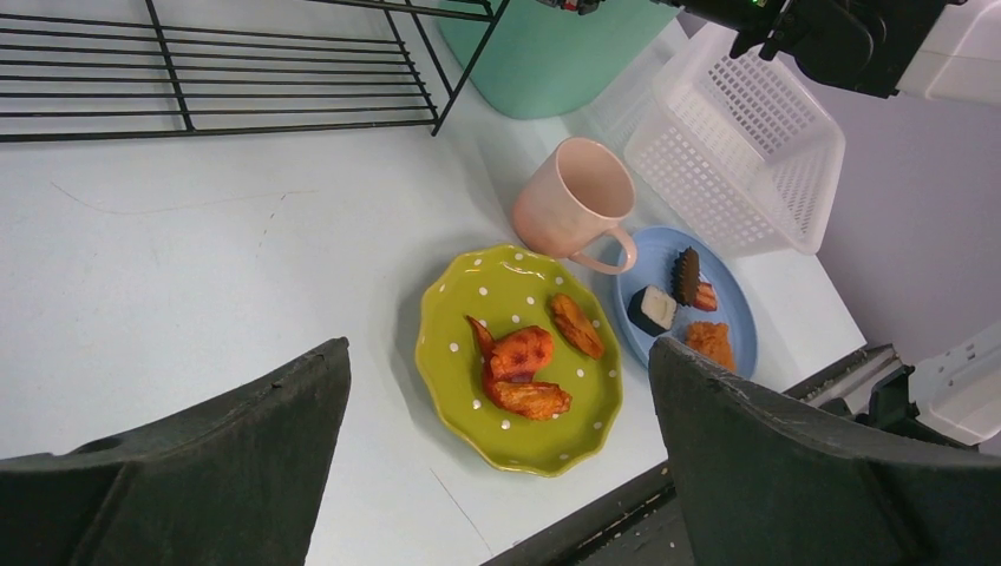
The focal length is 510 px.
Set the gripper width for the green plate located at (498,283): how wide is it? Give it in millimetres. No need to be exact. Answer in a sentence.

It's about 189 mm across.

I want to know how far the green plate located at (498,283) is from the camera. Give it in millimetres. No need to be exact. Tell me briefly.

About 450 mm.

